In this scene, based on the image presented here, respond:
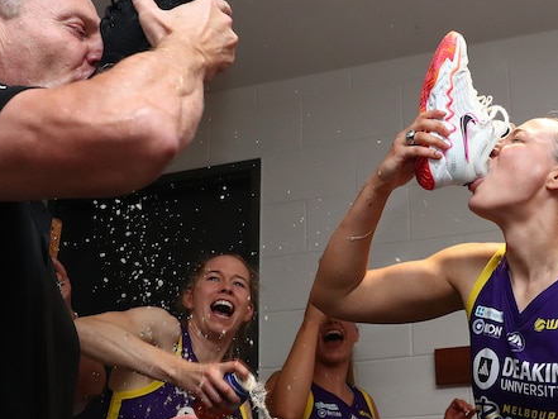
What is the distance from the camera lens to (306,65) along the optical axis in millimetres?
4935

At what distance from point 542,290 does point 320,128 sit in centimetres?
289

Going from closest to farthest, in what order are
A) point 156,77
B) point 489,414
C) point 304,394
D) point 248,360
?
point 156,77 → point 489,414 → point 304,394 → point 248,360

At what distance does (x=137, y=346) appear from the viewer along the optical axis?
2817 millimetres

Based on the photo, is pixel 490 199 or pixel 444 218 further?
pixel 444 218

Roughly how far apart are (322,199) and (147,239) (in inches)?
41.5

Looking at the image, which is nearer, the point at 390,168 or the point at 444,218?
the point at 390,168

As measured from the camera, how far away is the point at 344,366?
4217 millimetres

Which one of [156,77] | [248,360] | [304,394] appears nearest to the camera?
[156,77]

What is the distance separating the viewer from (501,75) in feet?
15.0

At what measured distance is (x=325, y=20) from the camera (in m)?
4.50

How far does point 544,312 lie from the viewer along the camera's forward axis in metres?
2.06

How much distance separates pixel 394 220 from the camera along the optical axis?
4612 mm

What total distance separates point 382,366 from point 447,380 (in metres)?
0.33

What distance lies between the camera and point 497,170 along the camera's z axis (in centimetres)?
232

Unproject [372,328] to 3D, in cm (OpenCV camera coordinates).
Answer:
(43, 55, 457)

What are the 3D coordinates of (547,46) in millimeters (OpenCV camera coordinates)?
(1241, -756, 4515)

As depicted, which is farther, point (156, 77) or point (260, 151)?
point (260, 151)

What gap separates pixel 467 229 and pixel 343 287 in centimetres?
218

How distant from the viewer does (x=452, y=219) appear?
176 inches

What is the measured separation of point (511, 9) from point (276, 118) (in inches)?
52.1

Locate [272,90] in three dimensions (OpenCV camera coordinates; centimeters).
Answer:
(-3, -61, 511)

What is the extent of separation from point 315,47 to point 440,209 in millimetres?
990
